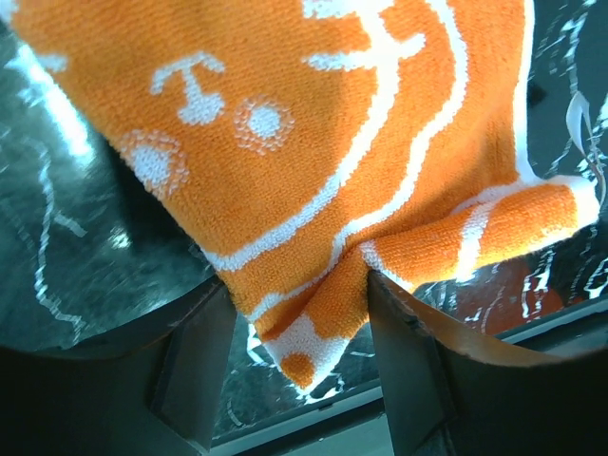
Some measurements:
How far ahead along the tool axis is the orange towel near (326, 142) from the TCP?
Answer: 15 millimeters
